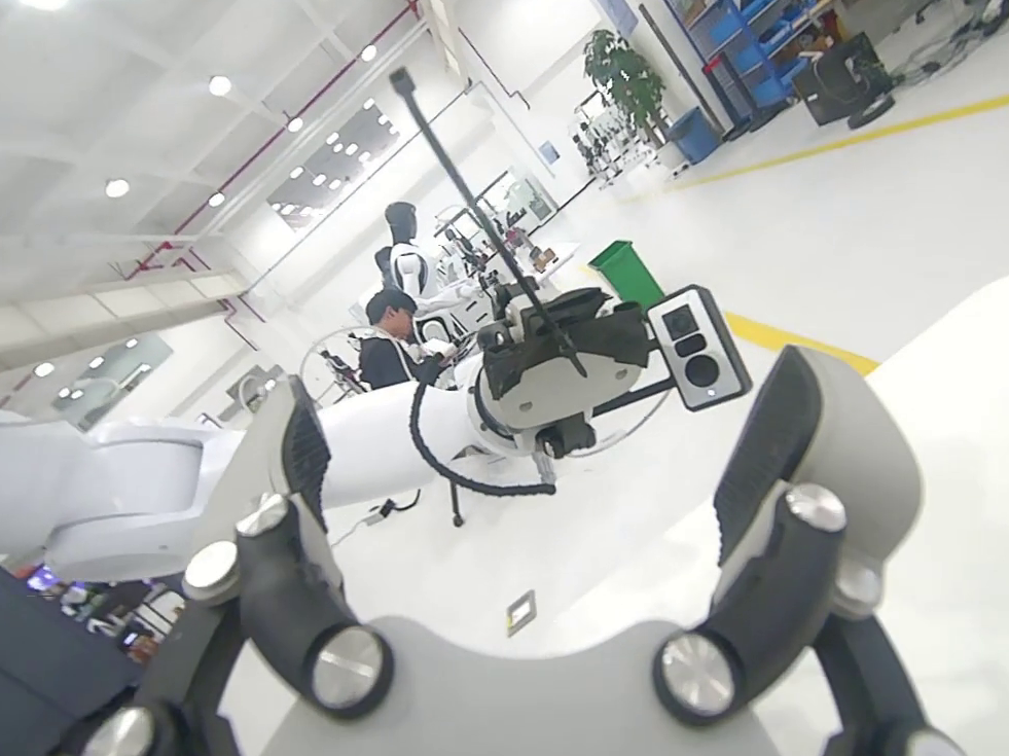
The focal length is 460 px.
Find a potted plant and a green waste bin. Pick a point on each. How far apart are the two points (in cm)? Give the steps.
Potted plant: pixel (617, 69), depth ~ 477.2 cm
Green waste bin: pixel (617, 261), depth ~ 257.7 cm
Difference across the image ~ 245.6 cm
Depth difference = 477.2 - 257.7 = 219.5 cm
Straight-line distance = sqrt(difference across the image**2 + depth difference**2) = sqrt(245.6**2 + 219.5**2) = 329.4 cm
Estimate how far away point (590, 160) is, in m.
5.863
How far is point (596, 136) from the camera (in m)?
5.773
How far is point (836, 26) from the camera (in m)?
3.316
